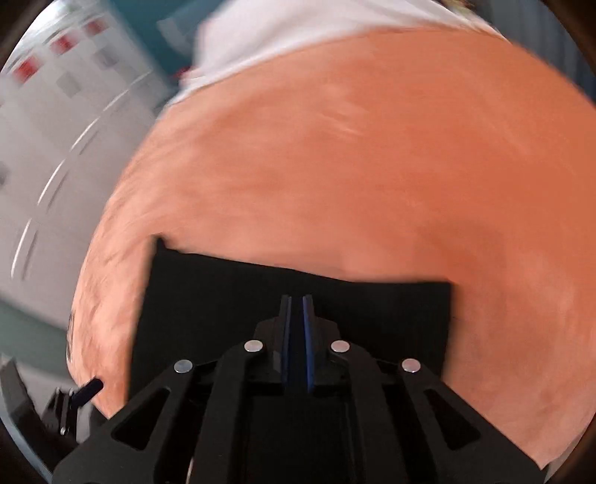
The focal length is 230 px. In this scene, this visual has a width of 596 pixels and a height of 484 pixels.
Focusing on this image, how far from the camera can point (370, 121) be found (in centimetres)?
27.8

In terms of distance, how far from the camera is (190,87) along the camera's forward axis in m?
0.86

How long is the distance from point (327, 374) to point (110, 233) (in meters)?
0.63

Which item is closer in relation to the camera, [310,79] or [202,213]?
[202,213]

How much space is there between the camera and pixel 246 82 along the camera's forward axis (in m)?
0.57

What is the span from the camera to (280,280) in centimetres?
21.3

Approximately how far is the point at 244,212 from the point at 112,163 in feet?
4.52

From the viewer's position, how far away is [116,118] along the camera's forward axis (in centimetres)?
101.3

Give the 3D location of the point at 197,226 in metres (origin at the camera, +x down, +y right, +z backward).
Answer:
(-0.024, -0.140, -0.308)

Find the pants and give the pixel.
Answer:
[223,305]

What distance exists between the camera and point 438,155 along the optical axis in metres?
0.21

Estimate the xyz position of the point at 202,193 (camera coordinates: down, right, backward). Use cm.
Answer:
(-8.0, -14.8, -34.2)

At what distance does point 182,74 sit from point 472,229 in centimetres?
218.8

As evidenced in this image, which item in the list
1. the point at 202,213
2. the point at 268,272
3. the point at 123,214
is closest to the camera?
the point at 268,272

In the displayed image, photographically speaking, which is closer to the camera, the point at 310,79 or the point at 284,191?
the point at 284,191

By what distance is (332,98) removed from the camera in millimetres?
341

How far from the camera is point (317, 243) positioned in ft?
0.73

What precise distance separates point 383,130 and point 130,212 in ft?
1.81
